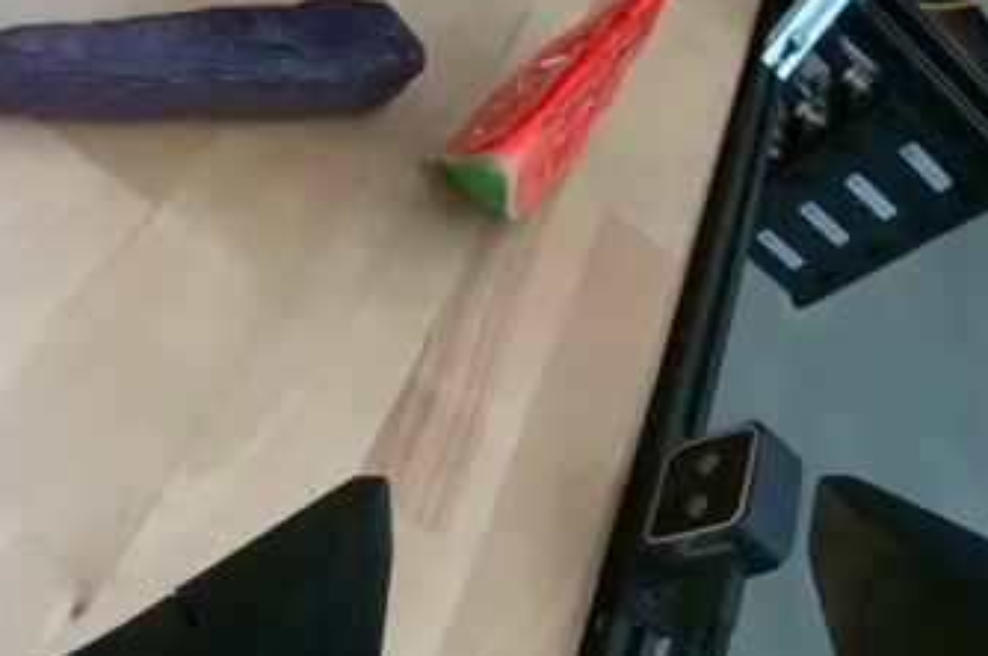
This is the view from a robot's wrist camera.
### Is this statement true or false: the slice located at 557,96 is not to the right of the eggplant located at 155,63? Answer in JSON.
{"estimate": "false"}

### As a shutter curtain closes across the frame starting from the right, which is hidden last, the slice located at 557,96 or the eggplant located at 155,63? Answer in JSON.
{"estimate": "the eggplant"}

